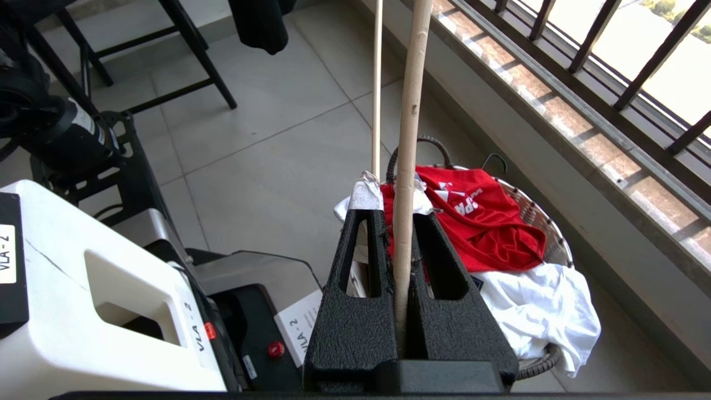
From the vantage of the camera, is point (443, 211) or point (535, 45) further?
point (535, 45)

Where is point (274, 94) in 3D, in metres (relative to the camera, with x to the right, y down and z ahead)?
(-0.293, -0.376, 1.278)

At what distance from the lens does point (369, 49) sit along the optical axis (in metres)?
1.338

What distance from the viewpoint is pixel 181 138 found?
1.222 metres

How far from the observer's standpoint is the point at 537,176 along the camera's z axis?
2.963ft

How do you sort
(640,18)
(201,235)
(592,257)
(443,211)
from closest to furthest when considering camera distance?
(443,211) → (640,18) → (592,257) → (201,235)

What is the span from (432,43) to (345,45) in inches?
16.64

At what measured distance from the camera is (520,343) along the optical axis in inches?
18.96

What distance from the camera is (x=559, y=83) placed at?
0.806 meters

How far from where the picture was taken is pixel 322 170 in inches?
43.26

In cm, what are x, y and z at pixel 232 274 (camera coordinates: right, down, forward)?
(-24.2, 14.3, 69.9)

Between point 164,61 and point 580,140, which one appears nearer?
point 580,140

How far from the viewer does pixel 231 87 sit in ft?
4.323

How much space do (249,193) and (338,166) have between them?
0.921 feet

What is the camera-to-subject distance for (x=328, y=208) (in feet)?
3.424

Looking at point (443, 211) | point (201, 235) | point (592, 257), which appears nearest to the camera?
point (443, 211)

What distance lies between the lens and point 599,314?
841 millimetres

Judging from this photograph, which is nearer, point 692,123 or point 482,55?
point 692,123

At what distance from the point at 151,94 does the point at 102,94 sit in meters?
0.207

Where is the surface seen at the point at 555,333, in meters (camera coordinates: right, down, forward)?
(0.267, 0.178, 0.480)

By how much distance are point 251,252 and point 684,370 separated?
93.5 cm

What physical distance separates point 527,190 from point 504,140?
152 millimetres

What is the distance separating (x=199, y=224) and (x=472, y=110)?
857mm
